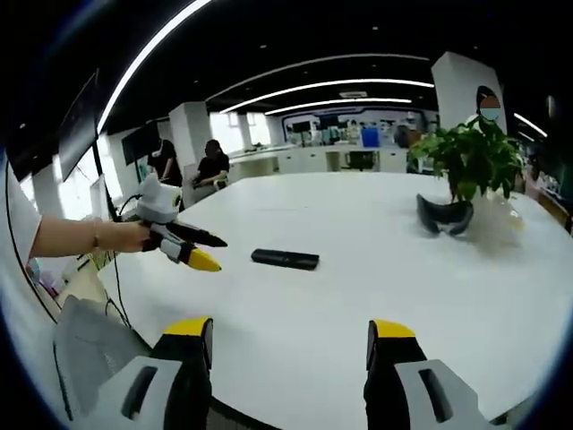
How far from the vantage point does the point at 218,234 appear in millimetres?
571

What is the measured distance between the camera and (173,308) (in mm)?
304

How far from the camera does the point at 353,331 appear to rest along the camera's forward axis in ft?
0.743

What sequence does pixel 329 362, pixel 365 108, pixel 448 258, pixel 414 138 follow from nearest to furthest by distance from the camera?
pixel 329 362, pixel 448 258, pixel 414 138, pixel 365 108

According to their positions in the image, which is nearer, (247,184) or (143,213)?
(143,213)

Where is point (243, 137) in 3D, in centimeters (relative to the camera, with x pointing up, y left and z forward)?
(231.1, 112.9, 430.6)

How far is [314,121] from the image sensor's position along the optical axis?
14.655 ft

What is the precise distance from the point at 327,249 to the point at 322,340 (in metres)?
0.223

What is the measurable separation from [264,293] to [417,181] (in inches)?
35.47

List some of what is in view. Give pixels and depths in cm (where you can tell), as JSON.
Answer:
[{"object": "remote", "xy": [284, 259], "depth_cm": 38.4}, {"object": "grey chair", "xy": [85, 345]}, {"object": "potted green plant", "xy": [470, 157]}]

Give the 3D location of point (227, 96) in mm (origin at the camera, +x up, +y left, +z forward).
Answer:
(2915, 1315, 3266)

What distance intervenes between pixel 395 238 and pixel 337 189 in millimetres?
433

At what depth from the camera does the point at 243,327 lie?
10.34 inches

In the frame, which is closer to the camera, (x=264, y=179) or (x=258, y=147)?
(x=264, y=179)

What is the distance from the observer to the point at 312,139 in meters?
4.589

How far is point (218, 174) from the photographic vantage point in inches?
83.00

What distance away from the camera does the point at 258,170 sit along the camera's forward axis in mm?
3099

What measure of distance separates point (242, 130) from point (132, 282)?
4.742m
